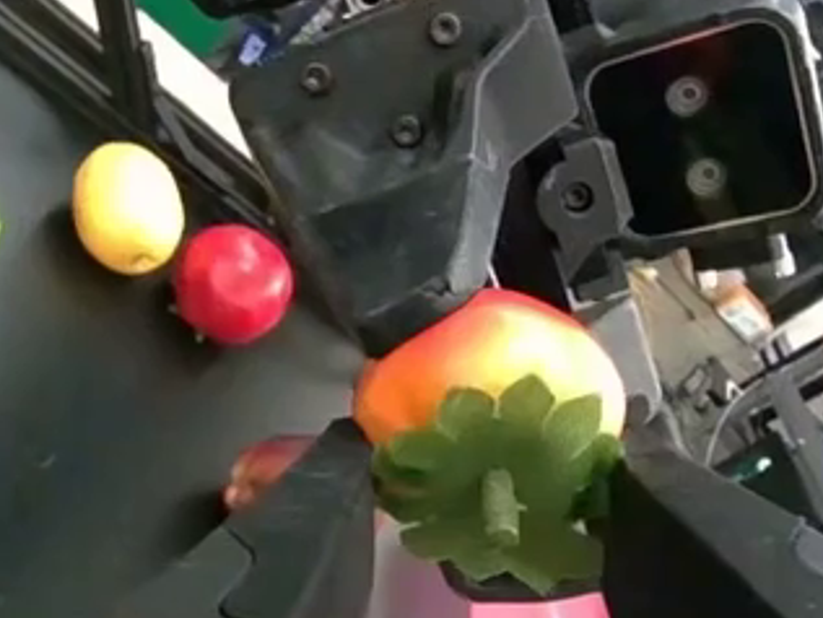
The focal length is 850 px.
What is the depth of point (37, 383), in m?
0.39
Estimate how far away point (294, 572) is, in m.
0.07
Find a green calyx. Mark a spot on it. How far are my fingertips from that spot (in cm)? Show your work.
Where the fingertips would meet: at (503, 466), depth ≈ 10.9 cm
Green calyx: at (491, 481), depth ≈ 9.3 cm
Forward = object depth − fingertip depth = 9.3 − 10.9 = -1.6 cm
Right of the fingertips ≈ -0.3 cm
Down from the fingertips ≈ -0.1 cm
Distance = √(forward² + right² + down²) = √((-1.6)² + (-0.3)² + (-0.1)²) = 1.6 cm
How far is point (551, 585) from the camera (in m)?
0.10
